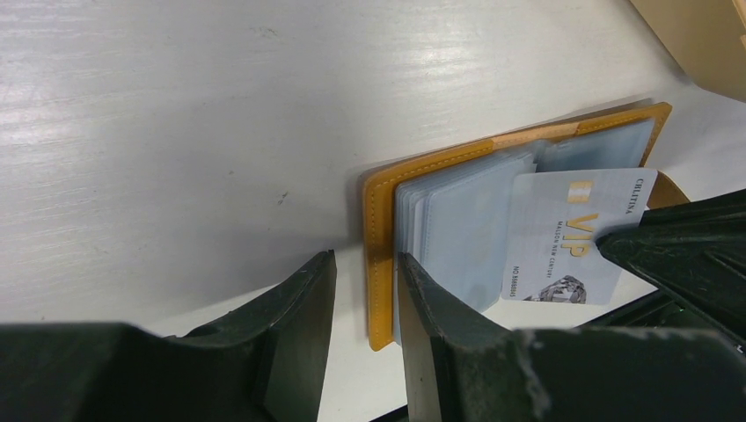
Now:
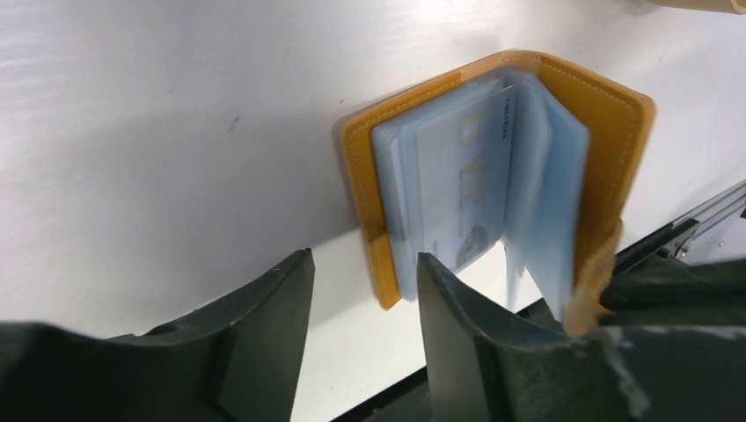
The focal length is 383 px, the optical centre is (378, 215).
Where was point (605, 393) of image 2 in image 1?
on the gripper
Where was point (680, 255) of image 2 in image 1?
hidden
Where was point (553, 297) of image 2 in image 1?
hidden
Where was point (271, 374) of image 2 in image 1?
on the gripper
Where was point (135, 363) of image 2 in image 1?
on the gripper
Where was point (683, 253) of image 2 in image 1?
hidden
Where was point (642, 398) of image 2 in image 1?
on the gripper
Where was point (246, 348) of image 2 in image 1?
on the gripper
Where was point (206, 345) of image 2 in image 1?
on the gripper
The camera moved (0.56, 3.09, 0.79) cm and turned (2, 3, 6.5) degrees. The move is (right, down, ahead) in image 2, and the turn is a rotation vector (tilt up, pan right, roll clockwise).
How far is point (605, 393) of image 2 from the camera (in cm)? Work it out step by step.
In image 1: it moves with the camera, so can't triangulate
Depth by eye ≈ 3.2 cm
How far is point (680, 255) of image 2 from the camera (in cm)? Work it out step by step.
In image 1: hidden, so can't triangulate
Depth by eye ≈ 47.9 cm
